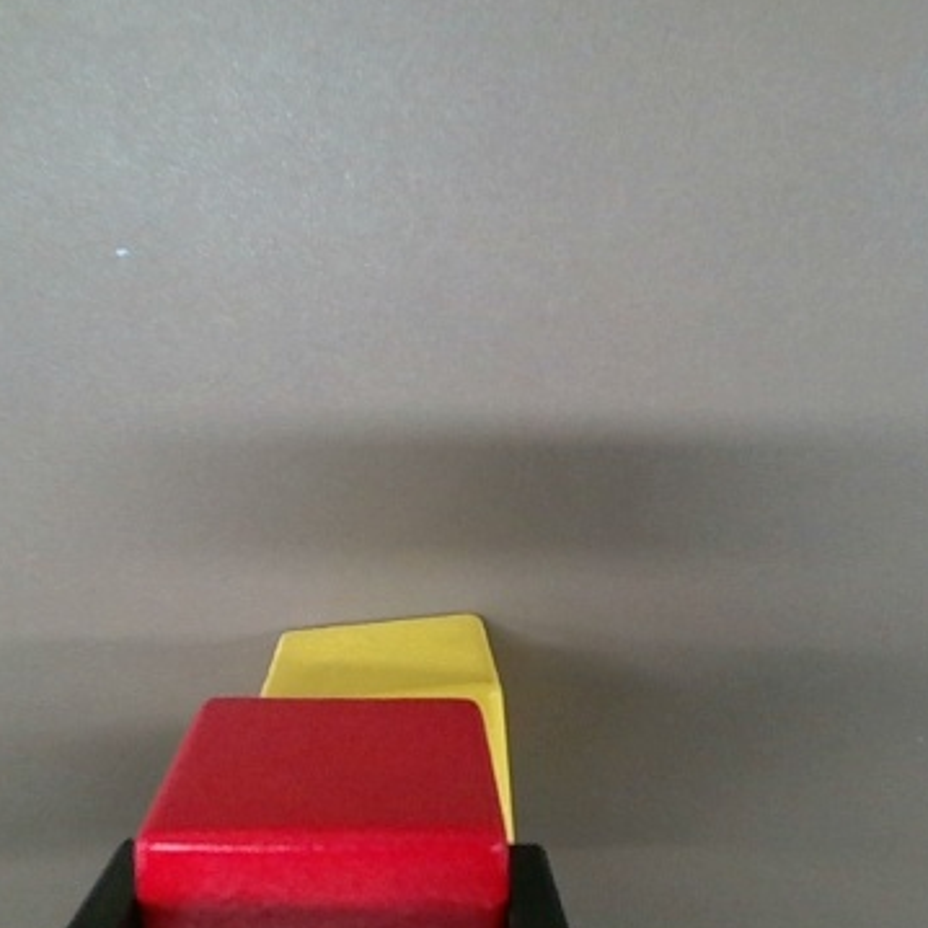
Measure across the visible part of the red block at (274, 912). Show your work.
Physical size ≈ 4.7 cm
Endpoints: (143, 912), (502, 912)
Size in the image = 502 − 143 = 359 px
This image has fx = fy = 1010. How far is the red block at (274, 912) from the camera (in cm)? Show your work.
Depth = focal length × physical size / size in the image = 1010 × 4.7 / 359 = 13.2 cm
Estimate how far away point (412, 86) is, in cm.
21.4
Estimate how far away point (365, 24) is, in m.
0.211
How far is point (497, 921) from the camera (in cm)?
13.1
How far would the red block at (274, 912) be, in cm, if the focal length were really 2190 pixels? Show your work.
Depth = focal length × physical size / size in the image = 2190 × 4.7 / 359 = 28.7 cm
